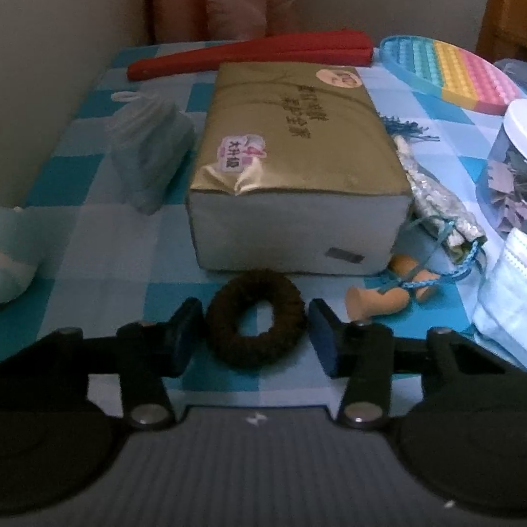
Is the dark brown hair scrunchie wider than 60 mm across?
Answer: No.
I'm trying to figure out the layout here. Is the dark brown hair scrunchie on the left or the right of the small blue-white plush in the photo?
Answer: Right.
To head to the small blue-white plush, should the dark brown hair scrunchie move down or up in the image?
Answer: Up.
